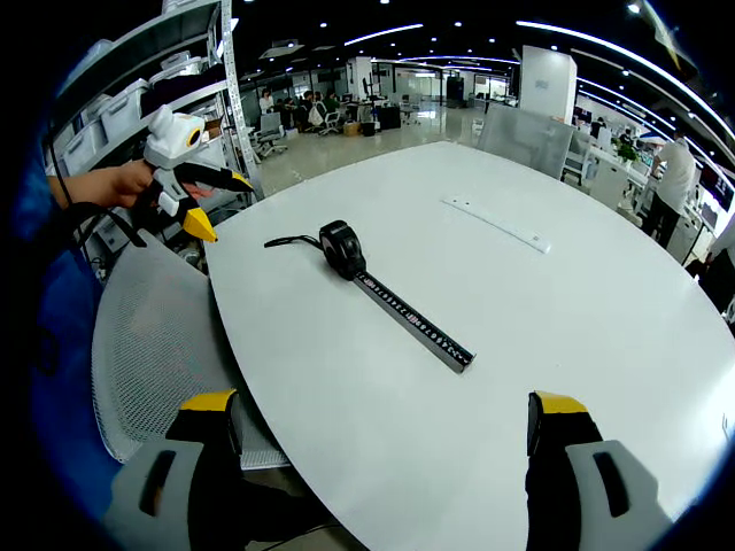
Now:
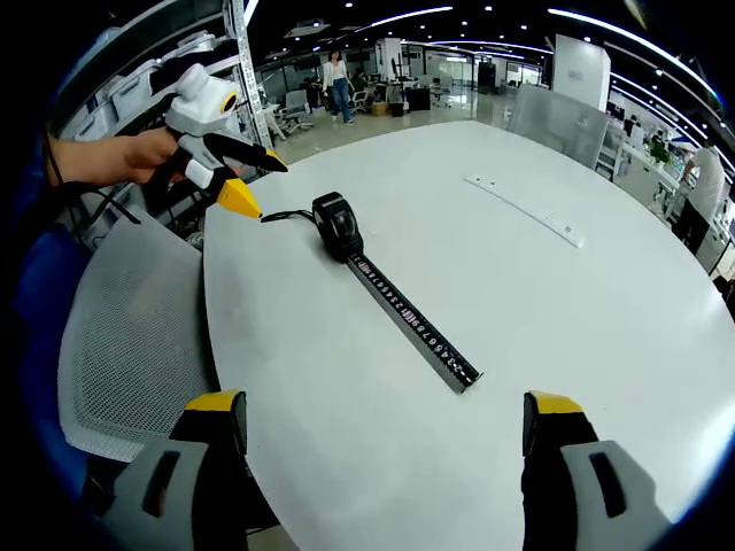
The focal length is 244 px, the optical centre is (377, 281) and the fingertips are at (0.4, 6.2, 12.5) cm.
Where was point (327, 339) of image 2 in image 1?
[347, 343]
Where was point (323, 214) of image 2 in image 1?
[332, 239]
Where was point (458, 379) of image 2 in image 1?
[458, 361]
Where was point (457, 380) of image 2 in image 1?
[457, 362]
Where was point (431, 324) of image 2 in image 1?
[430, 322]
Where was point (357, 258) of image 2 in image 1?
[362, 276]
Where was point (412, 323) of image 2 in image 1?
[416, 323]
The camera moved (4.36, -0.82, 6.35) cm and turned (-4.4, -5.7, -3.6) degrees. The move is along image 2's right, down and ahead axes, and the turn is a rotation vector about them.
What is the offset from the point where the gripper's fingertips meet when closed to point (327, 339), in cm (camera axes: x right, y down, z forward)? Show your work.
In image 1: (347, 343)
Lens distortion: small
Corrected for the turn = (347, 343) rotated by (4.4, 5.7, 3.6) degrees = (369, 322)
Parallax in x = 369 − 327 = 42 px
Pixels from centre = 369 − 377 = -8 px
Depth = (focal length × move right − pixels from centre × move ahead) / parallax = (244 × 4.36 − (-8) × 6.35) / 42 = (1063.84 − (-50.8)) / 42 = 1114.64 / 42 = 26.5 cm
Right of the camera ≈ -5.5 cm
Down from the camera ≈ 6.5 cm
Offset = (right, down, depth) − fingertips = (-5.5, 6.5, 26.5) − (0.4, 6.2, 12.5) = (-5.9, 0.3, 14.0) cm
If I closed now, would that point be between the fingertips? no
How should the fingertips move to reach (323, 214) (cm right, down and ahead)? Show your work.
In image 1: (332, 239)
Lens distortion: small
Corrected for the turn = (332, 239) rotated by (4.4, 5.7, 3.6) degrees = (359, 218)
Parallax in x = 359 − 323 = 36 px
Pixels from centre = 359 − 377 = -18 px
Depth = (focal length × move right − pixels from centre × move ahead) / parallax = (244 × 4.36 − (-18) × 6.35) / 36 = (1063.84 − (-114.3)) / 36 = 1178.14 / 36 = 32.7 cm
Right of the camera ≈ -7.5 cm
Down from the camera ≈ -9.5 cm
Offset = (right, down, depth) − fingertips = (-7.5, -9.5, 32.7) − (0.4, 6.2, 12.5) = (-7.9, -15.7, 20.2) cm
If I closed now, would that point be between the fingertips? no
